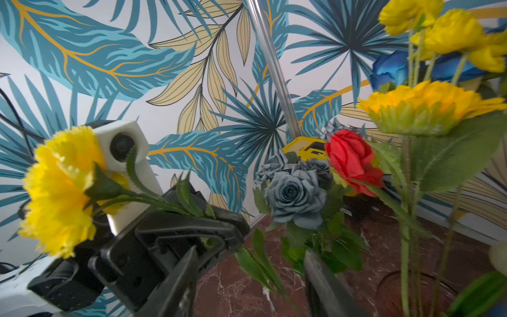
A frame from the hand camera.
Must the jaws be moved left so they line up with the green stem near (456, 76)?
nope
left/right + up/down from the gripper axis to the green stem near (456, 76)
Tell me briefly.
Move 20.5 centimetres right and 7.5 centimetres up.
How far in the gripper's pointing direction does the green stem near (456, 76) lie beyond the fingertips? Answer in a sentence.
In the pointing direction, the distance still to close between the jaws and the green stem near (456, 76) is 13.0 centimetres.
